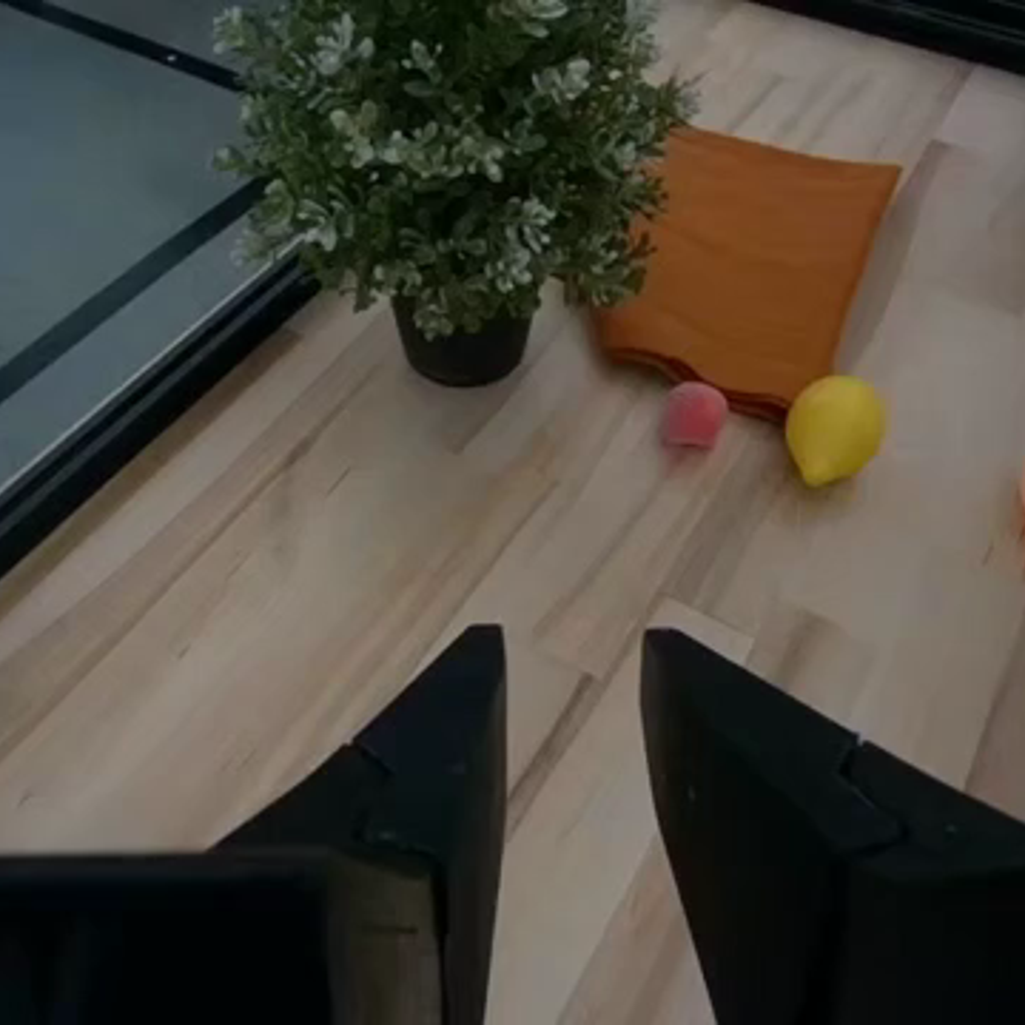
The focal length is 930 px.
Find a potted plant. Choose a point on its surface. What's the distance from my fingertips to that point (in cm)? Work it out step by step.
Where the fingertips would meet: pixel (578, 682), depth: about 11.0 cm
Potted plant: pixel (451, 129), depth: about 32.3 cm
Forward = object depth - fingertip depth = 32.3 - 11.0 = 21.3 cm
Right of the fingertips: about -2.5 cm
Down from the fingertips: about -15.7 cm
Total distance = sqrt(forward^2 + right^2 + down^2) = sqrt(21.3^2 + (-2.5)^2 + (-15.7)^2) = 26.6 cm
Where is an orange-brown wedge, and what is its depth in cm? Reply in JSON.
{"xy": [758, 260], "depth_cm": 52.8}
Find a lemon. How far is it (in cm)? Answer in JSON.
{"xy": [835, 425], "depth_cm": 41.6}
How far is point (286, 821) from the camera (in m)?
0.063
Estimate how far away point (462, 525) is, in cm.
42.6
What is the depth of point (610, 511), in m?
0.431
